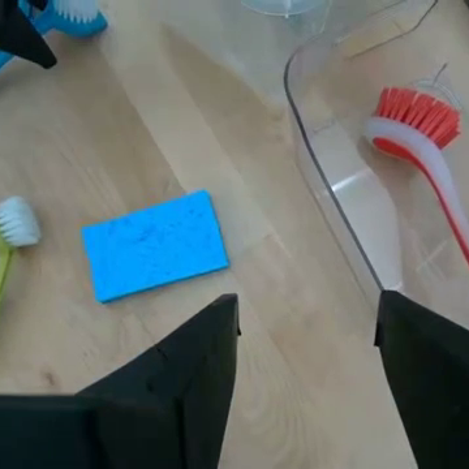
the blue sponge seen at (155, 246) width estimate ... 2.4 inches
the blue brush seen at (84, 24) or the red brush seen at (413, 124) in front ... The red brush
the blue sponge seen at (155, 246) max extent ... 4.0 inches
the blue sponge seen at (155, 246) z-depth ... 12.6 inches
